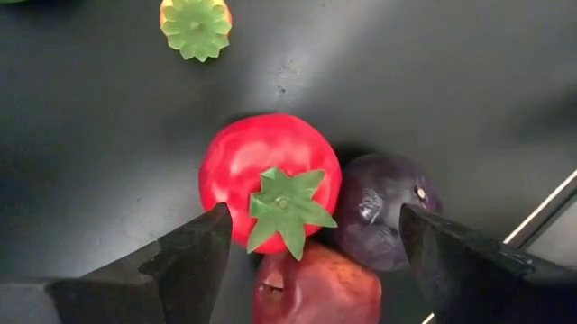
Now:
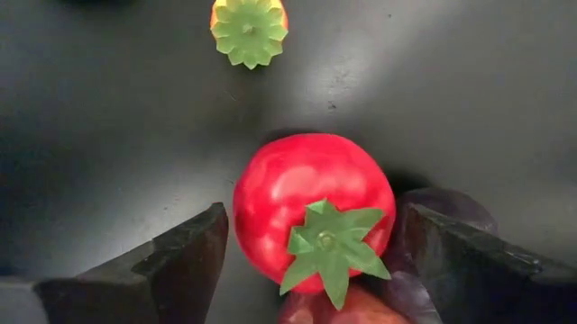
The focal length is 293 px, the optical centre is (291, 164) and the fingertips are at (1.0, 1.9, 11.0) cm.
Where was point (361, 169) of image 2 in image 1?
[307, 140]
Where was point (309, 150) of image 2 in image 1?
[260, 129]
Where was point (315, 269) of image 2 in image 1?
[276, 229]
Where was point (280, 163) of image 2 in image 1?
[236, 142]
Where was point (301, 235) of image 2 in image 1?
[259, 200]
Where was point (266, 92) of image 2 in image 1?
[219, 82]
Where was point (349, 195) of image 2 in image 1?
[297, 162]
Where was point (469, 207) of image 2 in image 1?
[403, 166]
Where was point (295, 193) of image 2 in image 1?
[251, 166]
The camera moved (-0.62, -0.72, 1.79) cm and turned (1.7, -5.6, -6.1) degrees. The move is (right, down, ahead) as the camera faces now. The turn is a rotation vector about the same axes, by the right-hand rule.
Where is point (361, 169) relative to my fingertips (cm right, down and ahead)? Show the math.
In image 1: (307, 140)
Lens distortion: small
Without the rotation = (307, 140) rotated by (-1.7, 5.6, 6.1) degrees = (338, 152)
Parallax in x = 338 - 361 = -23 px
Pixels from centre = 338 - 291 = 47 px
Depth = (focal length * move right - pixels from centre * move ahead) / parallax = (293 * (-0.62) - 47 * 1.79) / (-23) = (-181.66 - 84.13) / (-23) = -265.79 / (-23) = 11.6 cm
Right of the camera = (x - centre x) * depth / focal length = (361 - 291) * 11.6 / 293 = 2.8 cm
Down from the camera = (y - centre y) * depth / focal length = (169 - 164) * 11.6 / 293 = 0.2 cm
From the fingertips = (right, down, depth) - fingertips = (2.8, 0.2, 11.6) - (1.0, 1.9, 11.0) = (1.8, -1.7, 0.6) cm
Between the fingers? maybe
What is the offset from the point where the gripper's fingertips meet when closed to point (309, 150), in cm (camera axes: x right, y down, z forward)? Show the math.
In image 1: (260, 129)
Lens distortion: small
Without the rotation = (260, 129) rotated by (-1.7, 5.6, 6.1) degrees = (292, 136)
Parallax in x = 292 - 309 = -17 px
Pixels from centre = 292 - 291 = 1 px
Depth = (focal length * move right - pixels from centre * move ahead) / parallax = (293 * (-0.62) - 1 * 1.79) / (-17) = (-181.66 - 1.79) / (-17) = -183.45 / (-17) = 10.8 cm
Right of the camera = (x - centre x) * depth / focal length = (309 - 291) * 10.8 / 293 = 0.7 cm
Down from the camera = (y - centre y) * depth / focal length = (150 - 164) * 10.8 / 293 = -0.5 cm
From the fingertips = (right, down, depth) - fingertips = (0.7, -0.5, 10.8) - (1.0, 1.9, 11.0) = (-0.3, -2.4, -0.2) cm
Between the fingers? no
